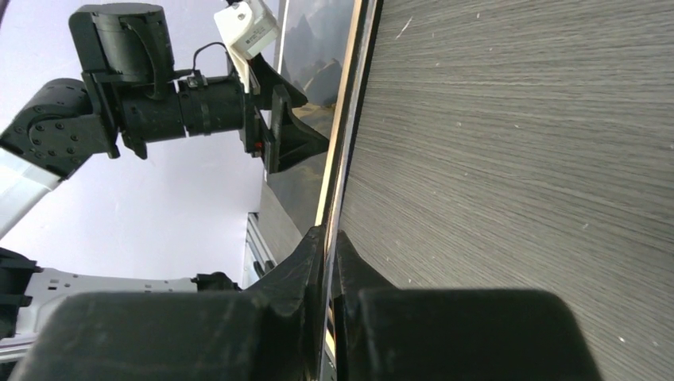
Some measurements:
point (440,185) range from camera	10 inches
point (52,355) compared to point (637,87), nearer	Point (52,355)
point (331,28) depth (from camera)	17 inches
